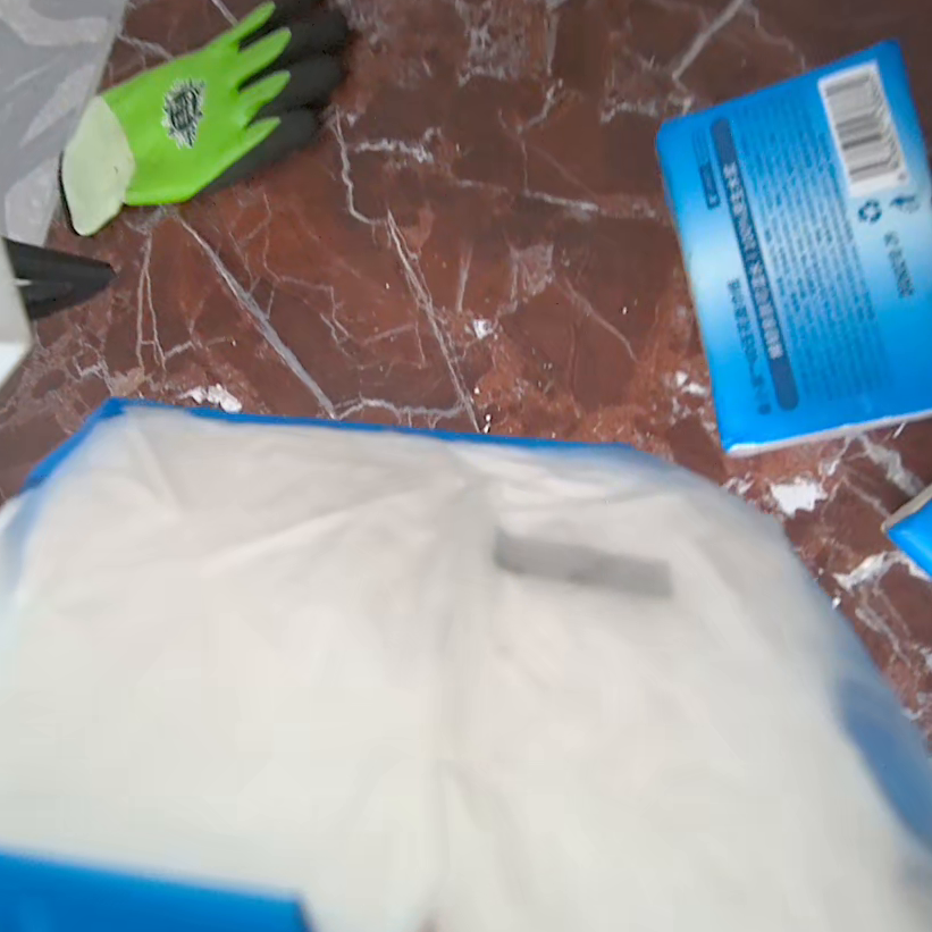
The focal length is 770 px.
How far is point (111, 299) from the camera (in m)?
0.566
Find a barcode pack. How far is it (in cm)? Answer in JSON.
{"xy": [839, 322], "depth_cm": 28.2}
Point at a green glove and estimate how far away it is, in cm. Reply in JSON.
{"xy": [203, 119], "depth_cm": 51.3}
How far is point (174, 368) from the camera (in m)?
0.531
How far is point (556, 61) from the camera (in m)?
0.420
